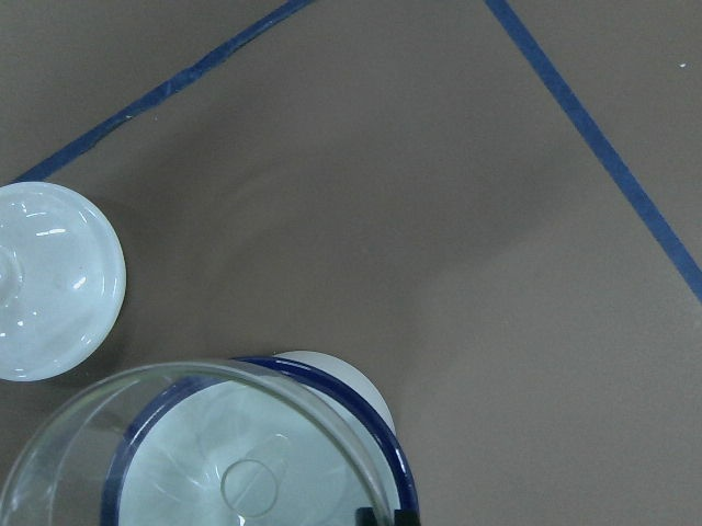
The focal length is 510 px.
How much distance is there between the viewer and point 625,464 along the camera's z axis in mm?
255

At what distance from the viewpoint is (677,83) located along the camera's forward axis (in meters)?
0.270

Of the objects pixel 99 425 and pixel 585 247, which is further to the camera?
pixel 585 247

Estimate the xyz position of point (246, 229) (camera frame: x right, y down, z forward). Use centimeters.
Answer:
(-5.8, -2.0, 28.1)

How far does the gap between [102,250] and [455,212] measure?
0.190m

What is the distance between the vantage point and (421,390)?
0.873 ft

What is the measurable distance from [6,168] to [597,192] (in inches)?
13.12

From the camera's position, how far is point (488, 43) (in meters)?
0.280

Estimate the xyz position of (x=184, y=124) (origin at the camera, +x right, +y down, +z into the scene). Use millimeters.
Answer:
(-95, -80, 290)

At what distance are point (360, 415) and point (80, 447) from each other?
0.330 ft

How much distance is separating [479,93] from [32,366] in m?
0.279

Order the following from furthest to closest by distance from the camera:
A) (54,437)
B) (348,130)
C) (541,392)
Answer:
1. (348,130)
2. (541,392)
3. (54,437)

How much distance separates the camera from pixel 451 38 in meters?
0.282

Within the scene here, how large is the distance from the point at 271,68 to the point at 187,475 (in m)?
0.215

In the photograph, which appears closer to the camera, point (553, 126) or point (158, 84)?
point (553, 126)

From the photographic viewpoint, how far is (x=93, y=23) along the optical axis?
0.300 meters

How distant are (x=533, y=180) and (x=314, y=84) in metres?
0.131

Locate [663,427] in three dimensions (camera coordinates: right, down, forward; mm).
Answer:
(157, 82, 255)

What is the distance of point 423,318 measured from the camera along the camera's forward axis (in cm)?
27.0

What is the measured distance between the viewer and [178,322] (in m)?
0.280

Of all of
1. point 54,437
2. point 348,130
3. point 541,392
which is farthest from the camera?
point 348,130

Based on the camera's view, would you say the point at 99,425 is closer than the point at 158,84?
Yes

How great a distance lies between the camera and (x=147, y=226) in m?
0.286
